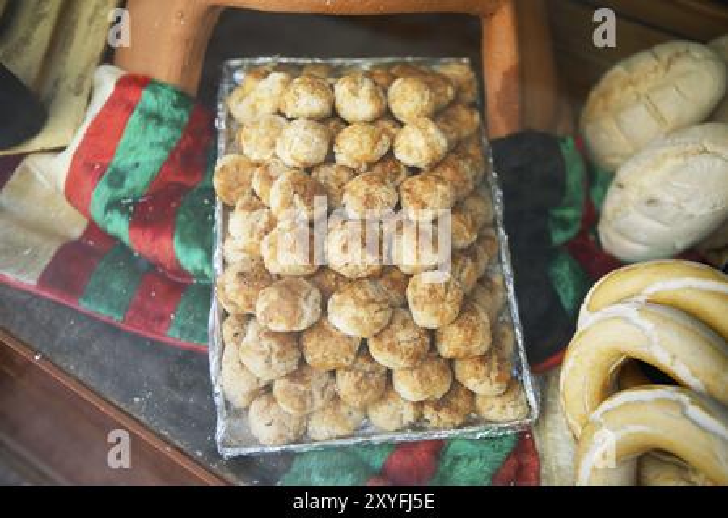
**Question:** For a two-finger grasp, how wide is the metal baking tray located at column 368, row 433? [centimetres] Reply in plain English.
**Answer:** The real-world width of the metal baking tray located at column 368, row 433 is close to 29.2 cm.

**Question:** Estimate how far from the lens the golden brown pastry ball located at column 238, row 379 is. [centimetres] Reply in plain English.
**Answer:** The golden brown pastry ball located at column 238, row 379 has a depth from the camera of 101.5 cm.

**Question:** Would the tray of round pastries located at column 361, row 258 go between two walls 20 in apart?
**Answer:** yes

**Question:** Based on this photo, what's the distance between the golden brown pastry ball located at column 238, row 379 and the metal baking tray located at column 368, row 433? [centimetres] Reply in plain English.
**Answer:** A string stretched from the golden brown pastry ball located at column 238, row 379 to the metal baking tray located at column 368, row 433 would measure 12.9 cm.

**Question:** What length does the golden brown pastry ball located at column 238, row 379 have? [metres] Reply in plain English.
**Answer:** In real life, the golden brown pastry ball located at column 238, row 379 is about 0.057 m long.

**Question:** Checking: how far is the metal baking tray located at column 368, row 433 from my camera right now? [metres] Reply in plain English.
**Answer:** The metal baking tray located at column 368, row 433 is at a depth of 1.022 m.

